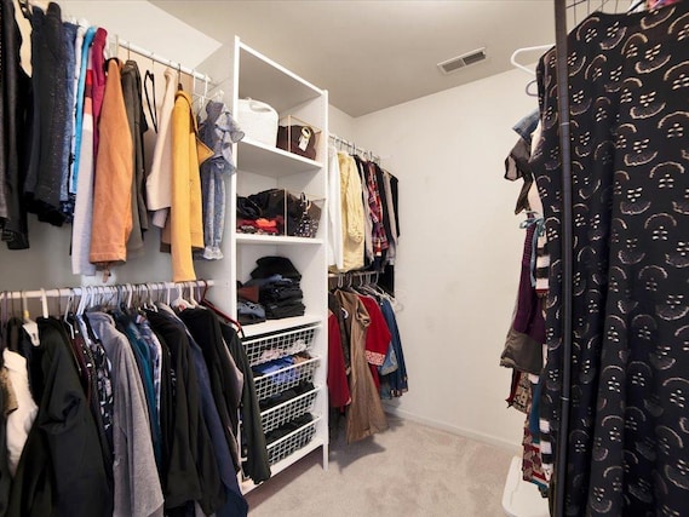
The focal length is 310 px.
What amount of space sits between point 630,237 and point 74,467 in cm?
133

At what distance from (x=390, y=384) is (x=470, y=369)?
1.84 ft

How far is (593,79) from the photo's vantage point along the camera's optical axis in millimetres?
596

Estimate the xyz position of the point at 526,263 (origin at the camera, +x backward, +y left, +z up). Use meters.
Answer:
(-0.96, -0.55, -0.02)

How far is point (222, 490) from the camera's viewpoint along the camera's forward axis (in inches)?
42.1

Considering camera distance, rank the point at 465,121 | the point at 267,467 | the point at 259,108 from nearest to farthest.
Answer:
the point at 267,467, the point at 259,108, the point at 465,121

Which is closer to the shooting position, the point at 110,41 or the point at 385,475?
the point at 110,41

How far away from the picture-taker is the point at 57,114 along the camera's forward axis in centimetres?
92

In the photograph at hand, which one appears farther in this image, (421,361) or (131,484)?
(421,361)

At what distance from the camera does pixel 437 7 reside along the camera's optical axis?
1.52 meters

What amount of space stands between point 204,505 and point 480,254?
1.97 metres

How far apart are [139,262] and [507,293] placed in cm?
211

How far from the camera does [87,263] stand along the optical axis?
0.98 meters

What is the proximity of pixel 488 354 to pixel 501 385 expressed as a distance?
21 centimetres

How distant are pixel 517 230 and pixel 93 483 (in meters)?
2.26

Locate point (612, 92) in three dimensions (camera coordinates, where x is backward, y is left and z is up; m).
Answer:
(-0.57, -0.48, 0.30)

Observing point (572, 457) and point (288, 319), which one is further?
point (288, 319)

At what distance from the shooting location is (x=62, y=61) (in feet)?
3.11

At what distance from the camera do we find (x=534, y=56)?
1.95 meters

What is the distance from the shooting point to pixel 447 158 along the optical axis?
2.28 metres

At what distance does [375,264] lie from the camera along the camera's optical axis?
240 cm

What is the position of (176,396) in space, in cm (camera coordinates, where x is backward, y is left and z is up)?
(-104, 56, -46)

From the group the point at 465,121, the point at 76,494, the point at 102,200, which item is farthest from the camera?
the point at 465,121
